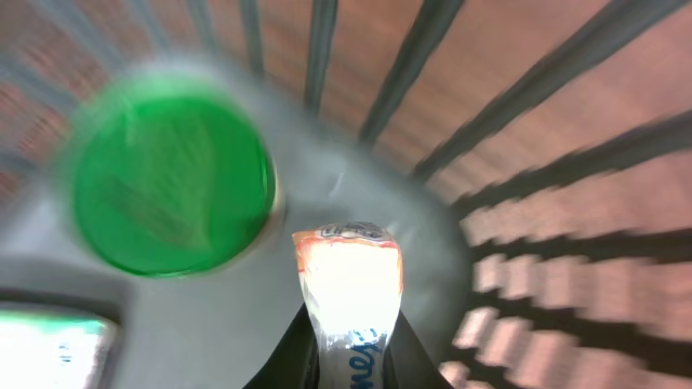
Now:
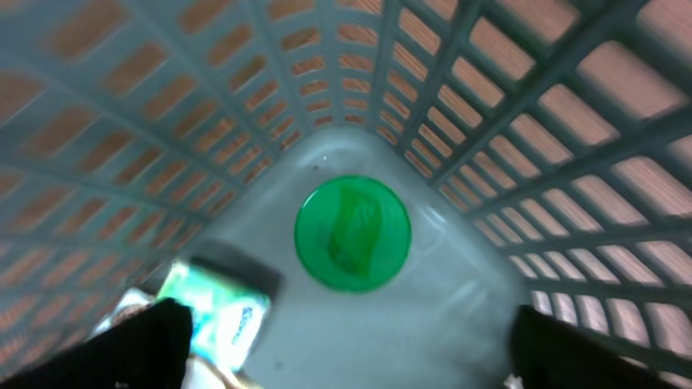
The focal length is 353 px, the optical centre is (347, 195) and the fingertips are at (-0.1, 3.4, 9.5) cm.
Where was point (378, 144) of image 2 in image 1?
[226, 64]
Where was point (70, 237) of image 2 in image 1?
out of view
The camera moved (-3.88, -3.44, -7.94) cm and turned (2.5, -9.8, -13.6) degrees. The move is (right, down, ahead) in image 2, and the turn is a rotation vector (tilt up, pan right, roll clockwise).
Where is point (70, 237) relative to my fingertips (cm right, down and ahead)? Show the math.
In image 1: out of view, so can't triangulate
Estimated depth ≈ 17.5 cm
Right of the camera ≈ -13.9 cm
Down from the camera ≈ 2.1 cm
Offset = (right, down, depth) − fingertips = (-13.9, 2.1, 17.5) − (-0.1, 3.4, 9.5) = (-13.8, -1.3, 8.0) cm
Between the fingers? no
